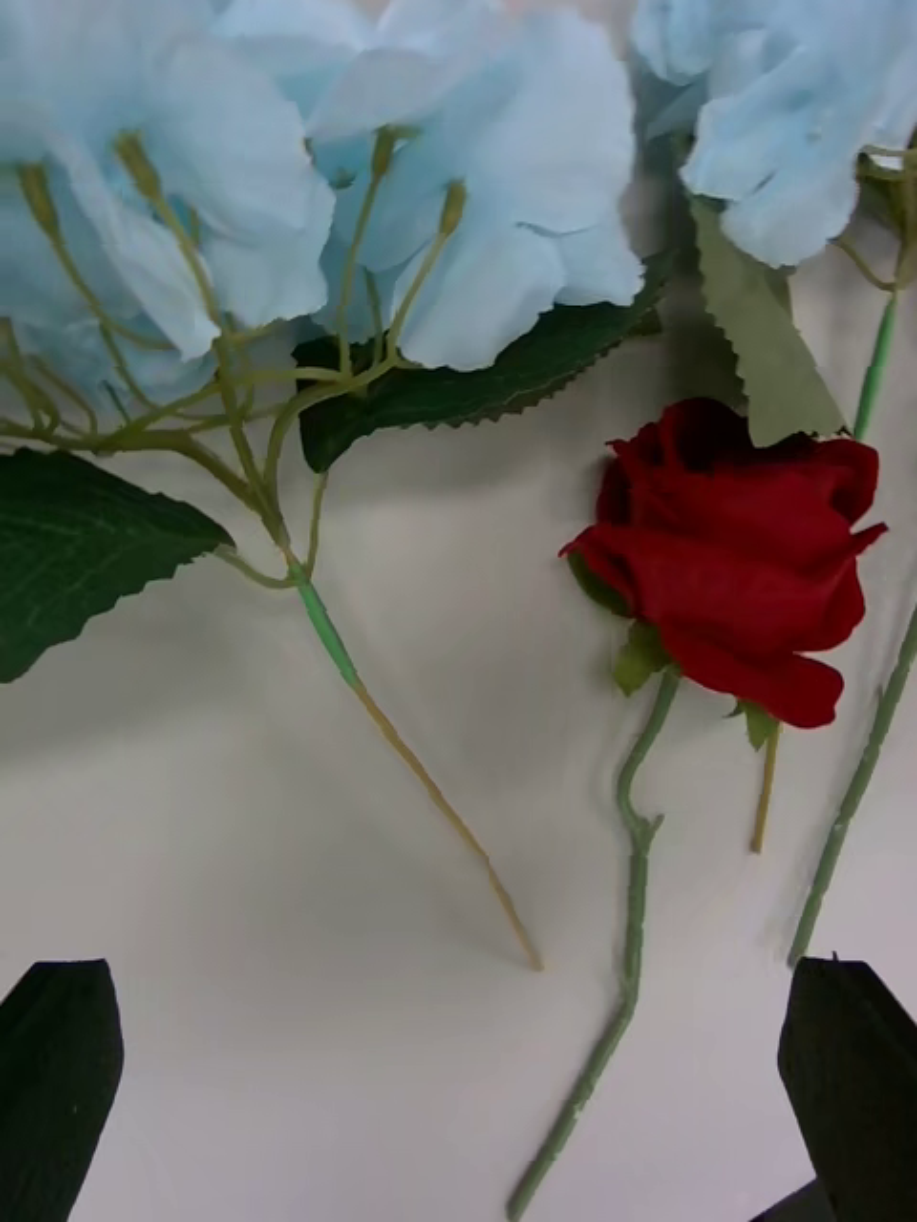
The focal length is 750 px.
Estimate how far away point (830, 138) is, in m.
0.15
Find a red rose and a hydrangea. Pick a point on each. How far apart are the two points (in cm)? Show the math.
Red rose: at (734, 562), depth ≈ 17.4 cm
Hydrangea: at (782, 117), depth ≈ 15.5 cm
Offset in the image plane ≈ 9.2 cm
Depth offset = 17.4 - 15.5 = 1.9 cm
Straight-line distance = √(offset in the image plane² + depth offset²) = √(9.2² + 1.9²) = 9.4 cm
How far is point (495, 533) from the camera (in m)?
0.22
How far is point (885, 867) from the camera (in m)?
0.32
